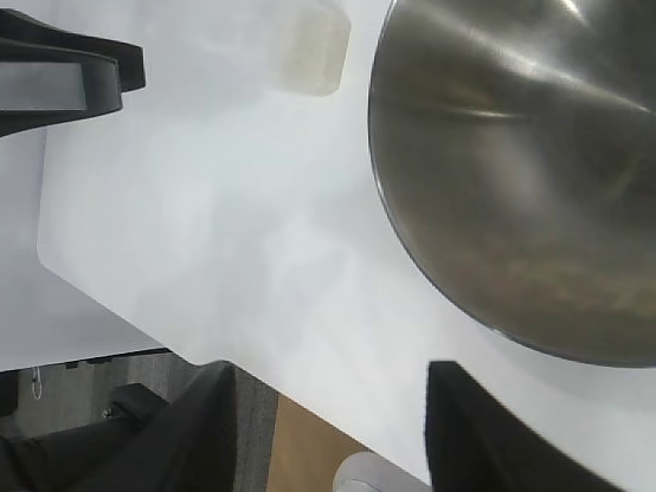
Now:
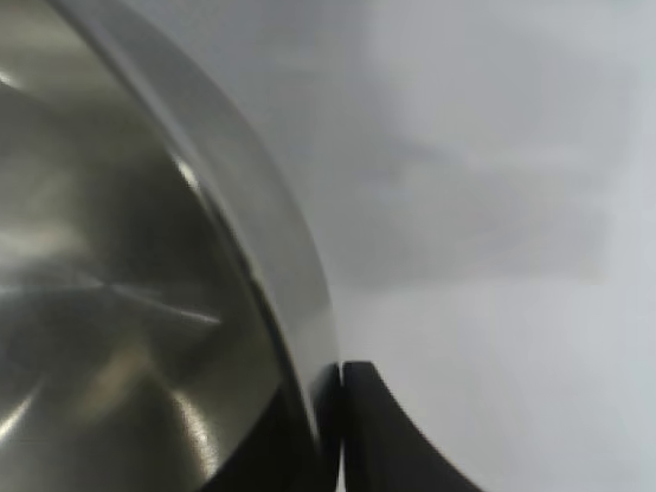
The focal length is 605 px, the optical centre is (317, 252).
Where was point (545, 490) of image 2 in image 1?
out of view
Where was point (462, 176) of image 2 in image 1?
out of view
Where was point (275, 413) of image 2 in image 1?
on the gripper
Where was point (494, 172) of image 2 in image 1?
out of view
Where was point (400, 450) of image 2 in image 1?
on the gripper
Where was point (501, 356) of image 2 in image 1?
out of view
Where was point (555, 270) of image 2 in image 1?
out of view
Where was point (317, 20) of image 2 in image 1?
out of view
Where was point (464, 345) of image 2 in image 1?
out of view
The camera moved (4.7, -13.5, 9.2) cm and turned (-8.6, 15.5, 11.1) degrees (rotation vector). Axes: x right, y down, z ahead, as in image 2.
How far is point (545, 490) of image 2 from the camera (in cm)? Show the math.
Same point in image 1: out of view, so can't triangulate
Depth by eye ≈ 19.5 cm
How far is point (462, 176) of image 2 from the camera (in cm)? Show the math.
Same point in image 1: out of view, so can't triangulate
Depth by eye ≈ 18.9 cm
